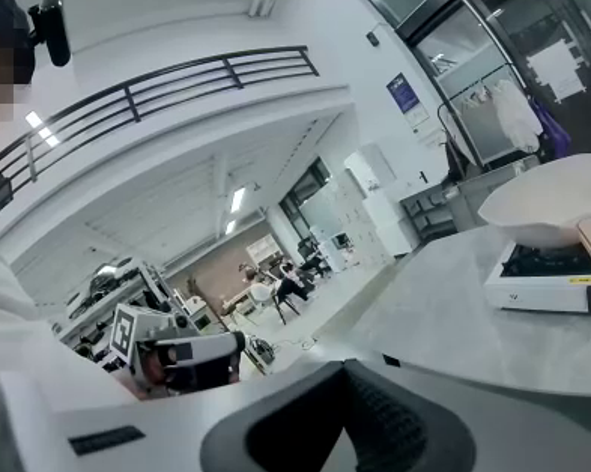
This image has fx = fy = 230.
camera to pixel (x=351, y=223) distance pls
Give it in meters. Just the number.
3.92
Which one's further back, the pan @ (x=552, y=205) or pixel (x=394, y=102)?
pixel (x=394, y=102)
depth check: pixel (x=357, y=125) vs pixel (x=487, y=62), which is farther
pixel (x=357, y=125)
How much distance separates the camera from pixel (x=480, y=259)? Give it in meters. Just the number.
0.53
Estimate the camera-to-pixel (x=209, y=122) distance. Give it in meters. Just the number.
2.46
